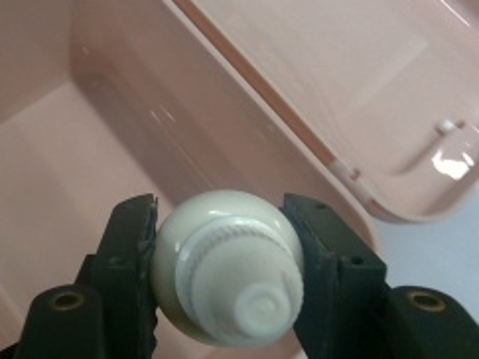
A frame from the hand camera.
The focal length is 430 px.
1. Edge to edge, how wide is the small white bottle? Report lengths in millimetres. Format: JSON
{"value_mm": 28}
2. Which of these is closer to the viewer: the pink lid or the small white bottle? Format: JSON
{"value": "small white bottle"}
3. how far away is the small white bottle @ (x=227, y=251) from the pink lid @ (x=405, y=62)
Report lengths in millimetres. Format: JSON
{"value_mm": 210}
